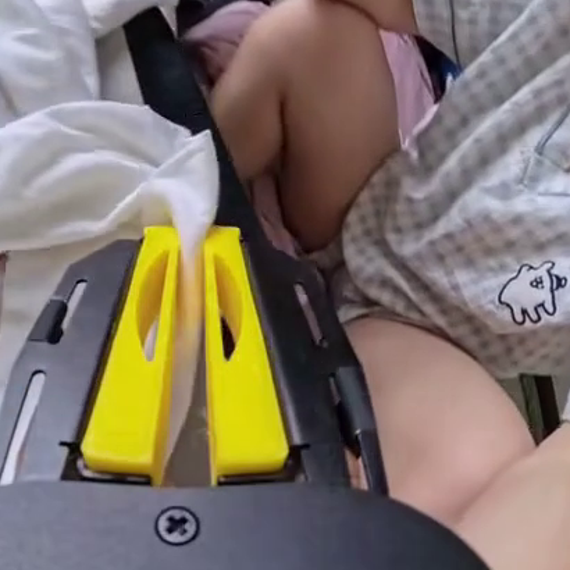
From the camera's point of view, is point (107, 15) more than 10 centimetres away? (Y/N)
Y.

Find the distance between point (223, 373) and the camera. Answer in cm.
7.9 centimetres.

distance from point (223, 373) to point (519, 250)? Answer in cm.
30.2 centimetres.

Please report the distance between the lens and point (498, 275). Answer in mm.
313 millimetres.

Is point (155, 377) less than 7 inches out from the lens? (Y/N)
Y.

